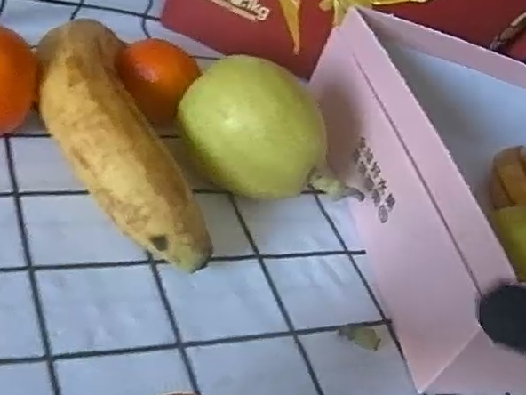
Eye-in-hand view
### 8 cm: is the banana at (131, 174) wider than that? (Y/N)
N

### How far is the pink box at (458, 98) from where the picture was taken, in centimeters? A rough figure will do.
37 cm

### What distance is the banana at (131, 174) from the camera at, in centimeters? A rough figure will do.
24 cm

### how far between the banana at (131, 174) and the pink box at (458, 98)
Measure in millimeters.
238 mm

